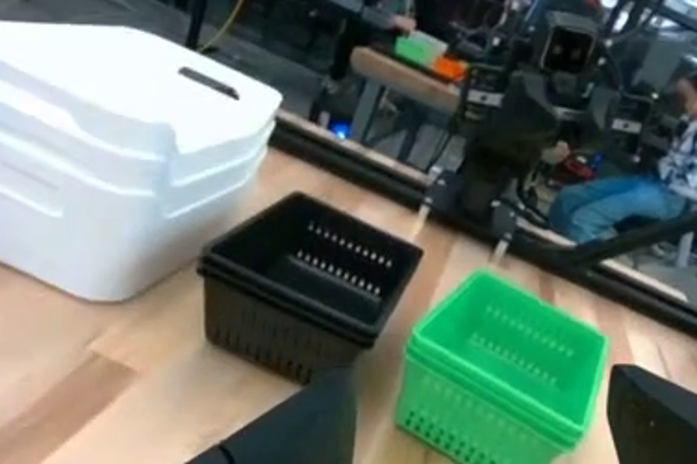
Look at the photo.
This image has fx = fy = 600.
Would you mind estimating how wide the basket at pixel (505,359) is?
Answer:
Best guess: 11 centimeters.
